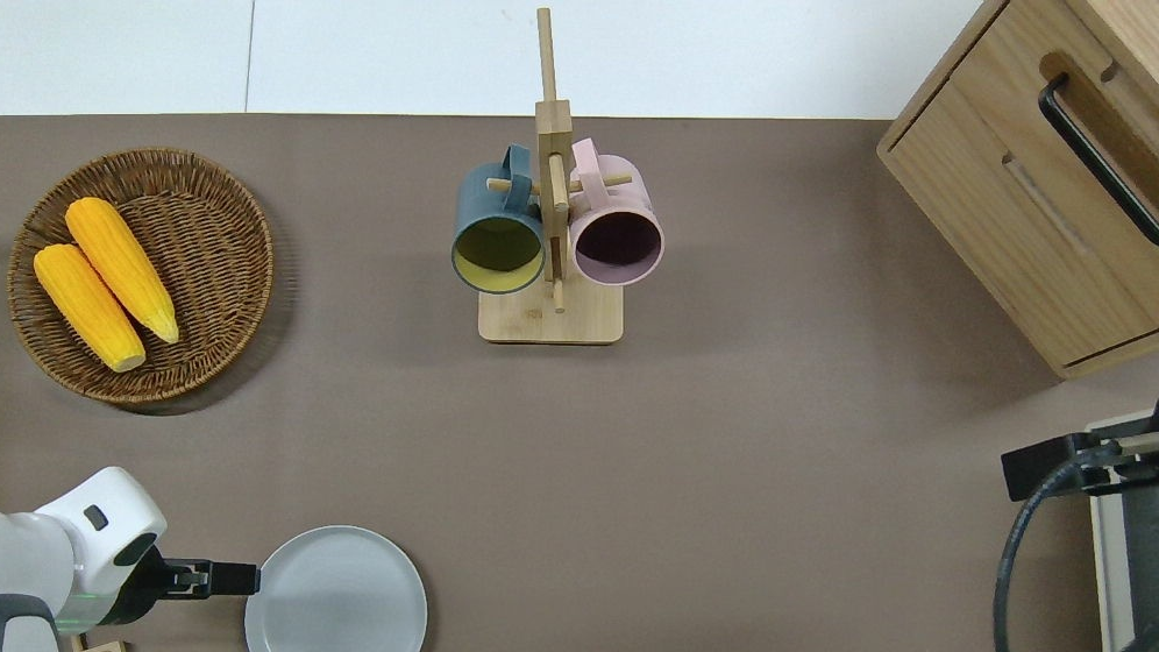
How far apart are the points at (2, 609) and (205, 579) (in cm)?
18.3
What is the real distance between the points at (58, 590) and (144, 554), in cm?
9.6
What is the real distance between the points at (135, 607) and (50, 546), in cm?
10.4
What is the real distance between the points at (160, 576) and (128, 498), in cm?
9.2
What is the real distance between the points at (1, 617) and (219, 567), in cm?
19.9
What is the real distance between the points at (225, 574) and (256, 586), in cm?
6.7
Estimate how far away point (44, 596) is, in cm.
53.8
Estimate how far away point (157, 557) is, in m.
0.66
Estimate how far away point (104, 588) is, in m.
0.58
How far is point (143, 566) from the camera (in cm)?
63.7
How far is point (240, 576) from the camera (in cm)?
71.0
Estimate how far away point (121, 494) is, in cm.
59.1
